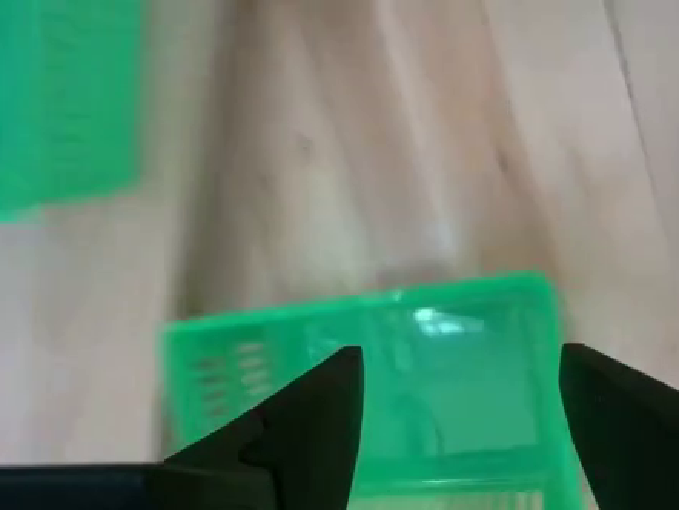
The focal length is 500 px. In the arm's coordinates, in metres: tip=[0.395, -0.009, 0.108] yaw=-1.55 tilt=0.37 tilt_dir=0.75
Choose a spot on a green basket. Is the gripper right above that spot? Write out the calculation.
Green basket: at (426, 383)
Going straight down, the gripper lands at: (501, 311)
Error right in the image ≈ -0.032 m
Error up in the image ≈ -0.032 m
Image right, in the arm's axes = (cos(yaw), sin(yaw)) = (cos(-1.55), sin(-1.55)) = (0.021, -1.000)
Image up, in the arm's axes = (-sin(yaw), cos(yaw)) = (1.000, 0.021)
Move = error right × image right + error up × image up = -0.032 × (0.021, -1.000) + (-0.032) × (1.000, 0.021) = (-0.033, 0.031) m
Goal = tip + move = (0.395, -0.009) + (-0.033, 0.031) = (0.362, 0.022) m
Distance to move = √((-0.033)² + 0.031²) = 0.045 m
Lined up (within 0.02 m)? 0.045 ≥ 0.02, so no
